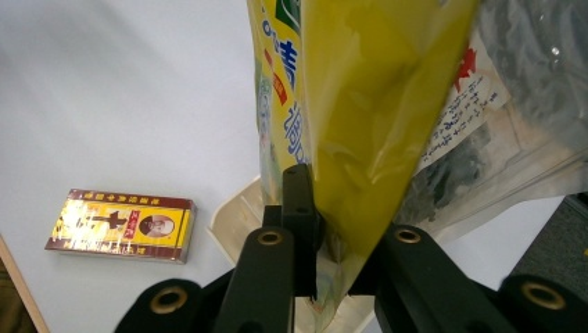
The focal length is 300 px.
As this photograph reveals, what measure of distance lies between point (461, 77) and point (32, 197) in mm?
400

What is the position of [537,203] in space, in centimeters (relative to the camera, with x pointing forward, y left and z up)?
(34.9, -28.5, -4.3)

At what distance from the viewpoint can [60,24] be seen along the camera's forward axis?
0.421 metres

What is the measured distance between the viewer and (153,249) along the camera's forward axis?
273mm

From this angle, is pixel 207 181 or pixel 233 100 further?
pixel 233 100

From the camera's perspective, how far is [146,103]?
0.373 m

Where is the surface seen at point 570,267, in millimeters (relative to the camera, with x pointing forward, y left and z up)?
(994, -918, -334)

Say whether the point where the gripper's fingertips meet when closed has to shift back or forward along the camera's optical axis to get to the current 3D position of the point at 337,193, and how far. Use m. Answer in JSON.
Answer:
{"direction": "back", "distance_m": 0.044}

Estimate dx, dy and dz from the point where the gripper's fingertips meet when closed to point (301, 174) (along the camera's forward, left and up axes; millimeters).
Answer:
(-19, 6, 4)

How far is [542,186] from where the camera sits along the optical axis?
0.125m

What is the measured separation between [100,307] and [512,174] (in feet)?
1.079

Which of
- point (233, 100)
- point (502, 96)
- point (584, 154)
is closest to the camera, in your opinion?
point (584, 154)

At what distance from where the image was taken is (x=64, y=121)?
353 mm

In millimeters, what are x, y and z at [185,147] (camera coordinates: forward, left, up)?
(349, 126, 22)

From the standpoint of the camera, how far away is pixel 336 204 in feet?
0.230

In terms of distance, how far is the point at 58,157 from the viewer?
33.2 centimetres

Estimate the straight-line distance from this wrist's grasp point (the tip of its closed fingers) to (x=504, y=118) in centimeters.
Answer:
9.9

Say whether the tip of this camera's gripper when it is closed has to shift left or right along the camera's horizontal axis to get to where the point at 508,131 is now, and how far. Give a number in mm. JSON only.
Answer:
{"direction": "right", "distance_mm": 91}

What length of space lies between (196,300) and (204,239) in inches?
10.30

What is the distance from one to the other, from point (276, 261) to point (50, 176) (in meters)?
0.365

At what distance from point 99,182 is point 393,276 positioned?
0.346 m

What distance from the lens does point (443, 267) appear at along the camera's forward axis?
61mm

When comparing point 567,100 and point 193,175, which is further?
point 193,175

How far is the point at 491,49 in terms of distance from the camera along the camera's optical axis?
148mm

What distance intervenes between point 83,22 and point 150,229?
34.3 centimetres

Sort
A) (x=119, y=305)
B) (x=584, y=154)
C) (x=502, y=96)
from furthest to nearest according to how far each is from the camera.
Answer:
(x=119, y=305)
(x=502, y=96)
(x=584, y=154)

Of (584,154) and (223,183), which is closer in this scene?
(584,154)
